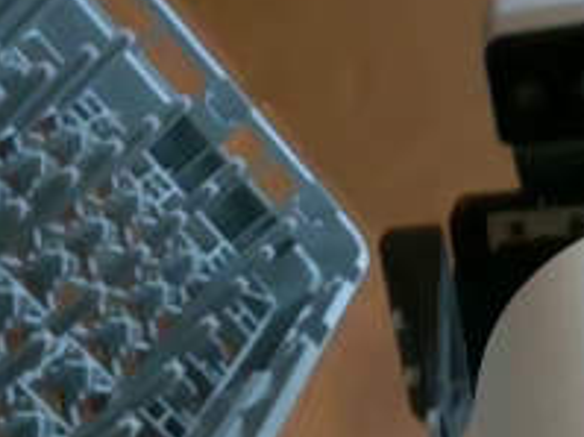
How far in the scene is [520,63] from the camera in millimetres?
264

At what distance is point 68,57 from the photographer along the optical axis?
70.6 centimetres

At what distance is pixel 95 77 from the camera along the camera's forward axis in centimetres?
69.5

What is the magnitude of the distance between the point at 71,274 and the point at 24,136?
101 mm

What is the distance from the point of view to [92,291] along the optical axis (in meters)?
0.571

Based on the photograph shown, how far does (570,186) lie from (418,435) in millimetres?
549

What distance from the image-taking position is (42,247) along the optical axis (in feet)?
1.879

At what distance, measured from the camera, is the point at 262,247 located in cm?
69.0

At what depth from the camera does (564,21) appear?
0.255 metres

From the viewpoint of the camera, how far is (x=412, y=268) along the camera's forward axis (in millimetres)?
284

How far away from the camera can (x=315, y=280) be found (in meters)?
0.705

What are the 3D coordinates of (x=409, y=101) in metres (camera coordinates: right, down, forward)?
(0.116, -0.111, 0.929)

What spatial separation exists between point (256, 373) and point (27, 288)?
140 millimetres

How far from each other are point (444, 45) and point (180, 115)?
31.3 centimetres

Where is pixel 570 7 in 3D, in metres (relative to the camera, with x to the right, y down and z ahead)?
(0.075, -0.056, 0.255)

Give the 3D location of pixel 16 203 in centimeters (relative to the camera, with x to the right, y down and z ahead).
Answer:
(-14.2, -0.6, 53.8)
